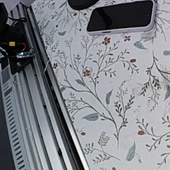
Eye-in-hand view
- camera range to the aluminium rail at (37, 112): 0.471 metres
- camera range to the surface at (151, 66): 0.376 metres
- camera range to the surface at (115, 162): 0.339 metres
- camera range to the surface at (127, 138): 0.346 metres
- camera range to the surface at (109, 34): 0.459 metres
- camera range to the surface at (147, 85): 0.365 metres
